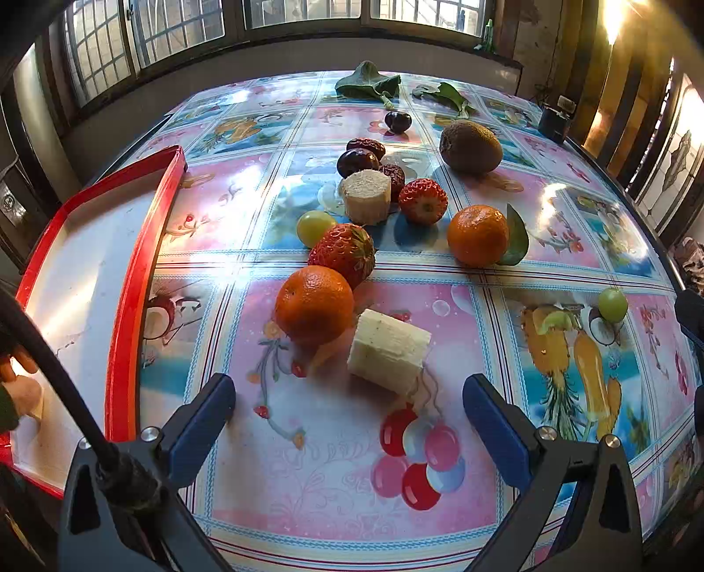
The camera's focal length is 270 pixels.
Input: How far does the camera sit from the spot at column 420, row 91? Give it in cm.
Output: approx. 33.8cm
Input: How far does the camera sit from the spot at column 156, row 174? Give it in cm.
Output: approx. 20.3cm
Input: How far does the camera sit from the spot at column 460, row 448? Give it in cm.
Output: approx. 9.3cm
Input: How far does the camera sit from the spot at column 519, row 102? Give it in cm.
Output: approx. 36.8cm
